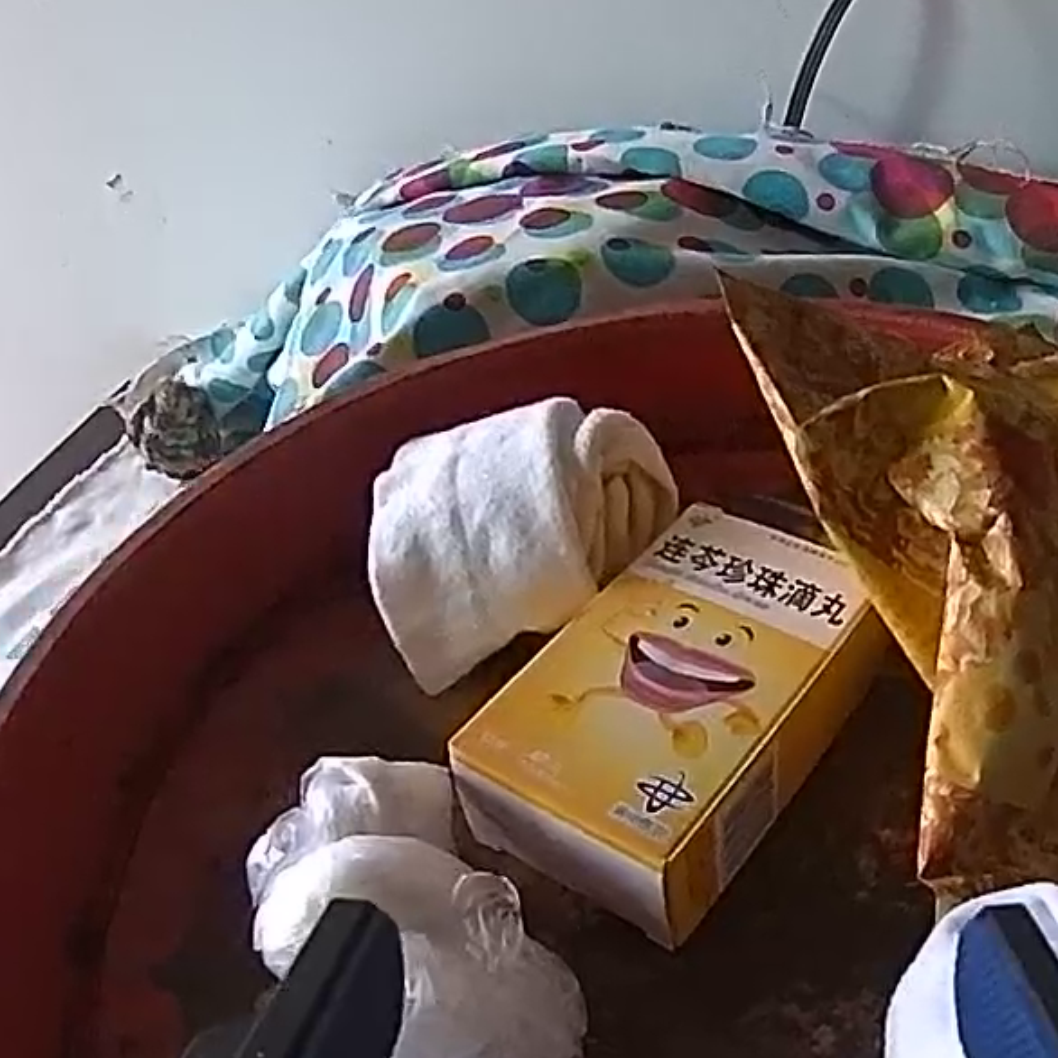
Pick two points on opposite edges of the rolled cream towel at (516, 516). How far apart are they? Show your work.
Actual size ≈ 7.1 cm
Opposite edges: (373, 596), (654, 441)
Size in pixels = √((654 − 373)² + (596 − 441)²) = 321 px
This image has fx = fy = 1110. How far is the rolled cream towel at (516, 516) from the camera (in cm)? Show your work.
Distance from the camera = focal length × actual size ÷ size in pixels = 1110 × 7.1 ÷ 321 = 24.6 cm
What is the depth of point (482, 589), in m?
0.235
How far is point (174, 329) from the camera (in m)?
0.641
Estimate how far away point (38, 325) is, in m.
0.686
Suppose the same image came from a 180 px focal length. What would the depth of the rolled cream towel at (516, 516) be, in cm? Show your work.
Distance from the camera = focal length × actual size ÷ size in pixels = 180 × 7.1 ÷ 321 = 4.0 cm
